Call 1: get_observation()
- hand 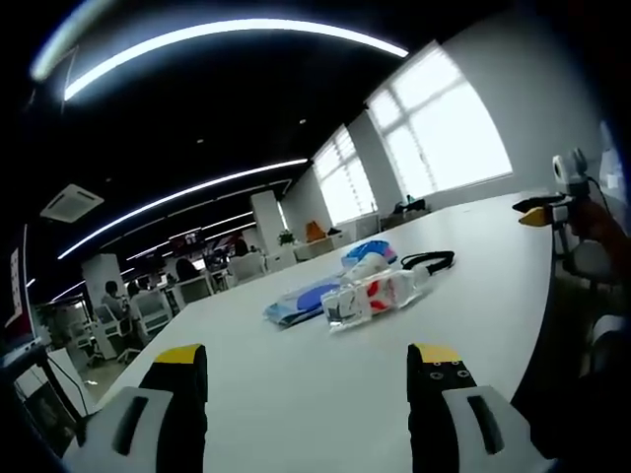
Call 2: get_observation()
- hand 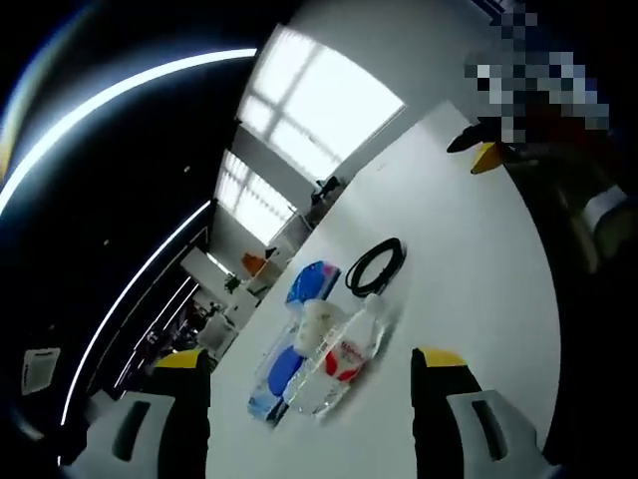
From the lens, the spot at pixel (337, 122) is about 2.2m away.
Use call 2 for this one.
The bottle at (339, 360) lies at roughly 0.2m from the camera.
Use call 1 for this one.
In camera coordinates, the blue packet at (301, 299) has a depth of 0.5m.
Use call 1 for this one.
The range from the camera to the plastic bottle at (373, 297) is 0.3m.
